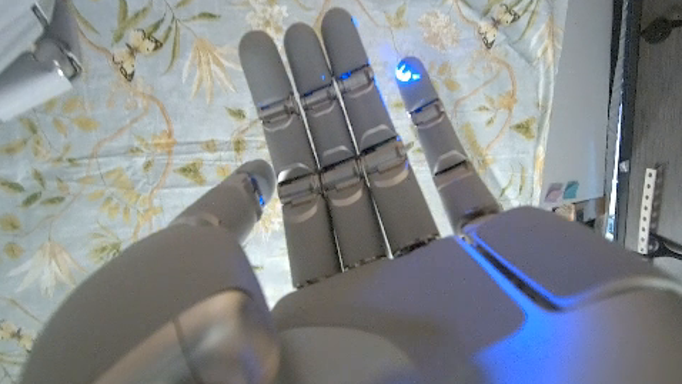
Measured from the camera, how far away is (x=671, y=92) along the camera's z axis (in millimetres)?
1300

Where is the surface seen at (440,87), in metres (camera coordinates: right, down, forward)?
(0.200, -0.194, 0.647)

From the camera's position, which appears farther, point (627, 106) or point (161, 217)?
point (627, 106)

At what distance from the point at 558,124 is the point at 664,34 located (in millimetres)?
445

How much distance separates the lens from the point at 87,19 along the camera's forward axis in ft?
1.65

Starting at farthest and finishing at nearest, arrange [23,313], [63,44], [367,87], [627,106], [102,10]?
[627,106]
[23,313]
[102,10]
[63,44]
[367,87]

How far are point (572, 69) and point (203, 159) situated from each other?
5.358ft

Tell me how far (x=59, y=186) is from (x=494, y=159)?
0.83 meters

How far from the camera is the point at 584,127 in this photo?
1.53 m

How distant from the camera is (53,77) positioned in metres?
0.15

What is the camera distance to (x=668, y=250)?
4.525 feet

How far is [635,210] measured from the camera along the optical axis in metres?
1.49

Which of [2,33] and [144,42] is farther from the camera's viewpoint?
[144,42]

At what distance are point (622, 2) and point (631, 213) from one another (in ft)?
2.80

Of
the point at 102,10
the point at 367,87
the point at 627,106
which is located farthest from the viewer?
the point at 627,106

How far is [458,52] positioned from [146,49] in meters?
0.58

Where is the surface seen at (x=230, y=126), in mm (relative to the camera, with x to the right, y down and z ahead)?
(-202, -110, 573)

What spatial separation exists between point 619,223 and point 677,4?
868mm

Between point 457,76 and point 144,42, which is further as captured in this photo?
point 457,76

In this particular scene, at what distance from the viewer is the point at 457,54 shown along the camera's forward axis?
0.64 metres

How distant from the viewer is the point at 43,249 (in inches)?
21.59

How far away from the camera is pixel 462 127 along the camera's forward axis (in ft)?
2.21

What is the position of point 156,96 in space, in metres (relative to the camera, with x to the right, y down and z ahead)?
(-0.321, -0.152, 0.541)
